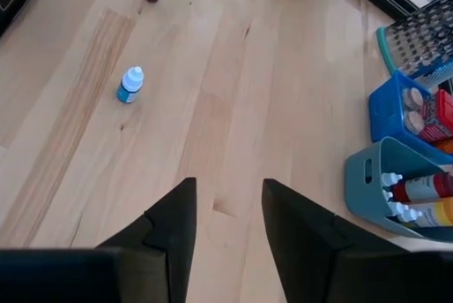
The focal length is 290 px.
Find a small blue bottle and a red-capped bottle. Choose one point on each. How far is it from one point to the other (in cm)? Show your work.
Small blue bottle: pixel (133, 78), depth ≈ 25.3 cm
Red-capped bottle: pixel (442, 185), depth ≈ 36.9 cm
Offset across the image ≈ 38.9 cm
Depth offset = 36.9 − 25.3 = 11.6 cm
Straight-line distance = √(offset across the image² + depth offset²) = √(38.9² + 11.6²) = 40.6 cm
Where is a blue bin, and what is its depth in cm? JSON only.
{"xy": [386, 101], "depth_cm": 44.1}
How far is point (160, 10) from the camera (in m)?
0.34
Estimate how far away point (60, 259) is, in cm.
3.4
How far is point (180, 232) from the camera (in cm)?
6.9
